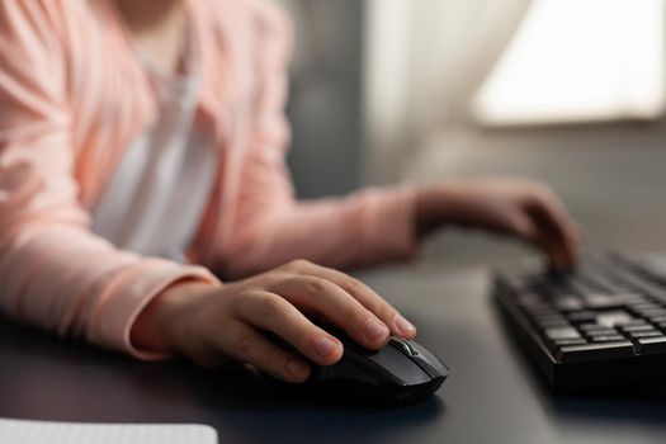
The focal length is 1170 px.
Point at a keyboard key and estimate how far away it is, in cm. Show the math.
Pixel: (595, 352)
Edge pixels: (557, 354), (632, 348)
Span in the image = sqrt((632 - 557)**2 + (354 - 348)**2) = 75 px
Physical span ~ 3.7 cm
Depth = focal length * physical span / span in the image = 1170 * 3.7 / 75 = 57.7 cm
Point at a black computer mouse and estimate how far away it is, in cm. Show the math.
Pixel: (373, 373)
Edge pixels: (269, 377), (448, 372)
Span in the image = sqrt((448 - 269)**2 + (377 - 372)**2) = 179 px
Physical span ~ 8.5 cm
Depth = focal length * physical span / span in the image = 1170 * 8.5 / 179 = 55.6 cm
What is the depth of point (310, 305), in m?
0.588
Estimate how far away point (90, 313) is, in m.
0.663
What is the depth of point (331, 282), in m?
0.597
